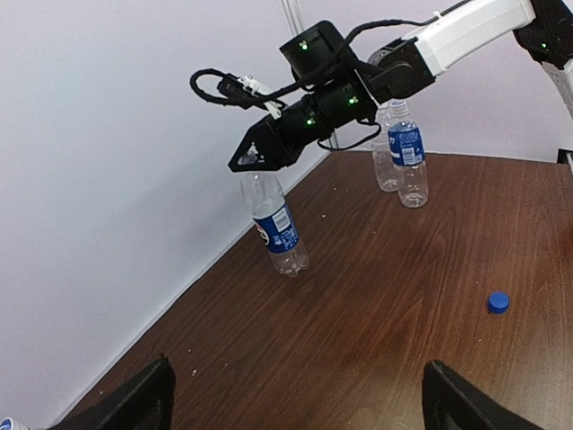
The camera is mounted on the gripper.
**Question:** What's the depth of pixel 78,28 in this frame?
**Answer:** 0.388 m

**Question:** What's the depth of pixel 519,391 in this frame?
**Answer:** 0.231 m

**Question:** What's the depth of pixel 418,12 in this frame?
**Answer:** 0.578 m

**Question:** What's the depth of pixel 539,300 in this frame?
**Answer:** 0.309 m

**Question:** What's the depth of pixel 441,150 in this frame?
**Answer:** 0.761 m

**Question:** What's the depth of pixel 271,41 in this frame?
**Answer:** 0.744 m

